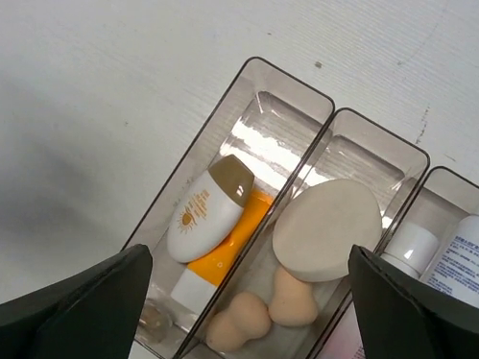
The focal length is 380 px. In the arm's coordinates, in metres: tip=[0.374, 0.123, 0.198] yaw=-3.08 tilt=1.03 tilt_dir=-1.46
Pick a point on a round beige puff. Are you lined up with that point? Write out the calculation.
Round beige puff: at (294, 308)
Spot straight below the gripper: (274, 260)
Error right in the image ~ 0.017 m
Error up in the image ~ -0.037 m
Image right, in the arm's axes = (cos(yaw), sin(yaw)) = (cos(-3.08), sin(-3.08)) = (-0.998, -0.062)
Image up, in the arm's axes = (-sin(yaw), cos(yaw)) = (0.062, -0.998)
Move = error right * image right + error up * image up = 0.017 * (-0.998, -0.062) + (-0.037) * (0.062, -0.998) = (-0.019, 0.036) m
Target = tip + move = (0.374, 0.123) + (-0.019, 0.036) = (0.355, 0.159) m
Length of the move = sqrt((-0.019)**2 + 0.036**2) = 0.041 m
Lined up (within 0.02 m)? 0.041 >= 0.02, so no
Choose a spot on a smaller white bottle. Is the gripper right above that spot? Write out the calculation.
Smaller white bottle: at (477, 259)
Spot straight below the gripper: (274, 260)
Error right in the image ~ 0.130 m
Error up in the image ~ 0.000 m
Image right, in the arm's axes = (cos(yaw), sin(yaw)) = (cos(-3.08), sin(-3.08)) = (-0.998, -0.062)
Image up, in the arm's axes = (-sin(yaw), cos(yaw)) = (0.062, -0.998)
Move = error right * image right + error up * image up = 0.130 * (-0.998, -0.062) + 0.000 * (0.062, -0.998) = (-0.130, -0.008) m
Target = tip + move = (0.374, 0.123) + (-0.130, -0.008) = (0.244, 0.115) m
Length of the move = sqrt((-0.130)**2 + (-0.008)**2) = 0.130 m
Lined up (within 0.02 m)? 0.130 >= 0.02, so no
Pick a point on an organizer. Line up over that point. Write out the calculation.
Organizer: at (285, 130)
Spot straight below the gripper: (274, 260)
Error right in the image ~ 0.009 m
Error up in the image ~ 0.117 m
Image right, in the arm's axes = (cos(yaw), sin(yaw)) = (cos(-3.08), sin(-3.08)) = (-0.998, -0.062)
Image up, in the arm's axes = (-sin(yaw), cos(yaw)) = (0.062, -0.998)
Move = error right * image right + error up * image up = 0.009 * (-0.998, -0.062) + 0.117 * (0.062, -0.998) = (-0.002, -0.117) m
Target = tip + move = (0.374, 0.123) + (-0.002, -0.117) = (0.372, 0.006) m
Length of the move = sqrt((-0.002)**2 + (-0.117)**2) = 0.117 m
Lined up to begin with (within 0.02 m)? 0.117 >= 0.02, so no
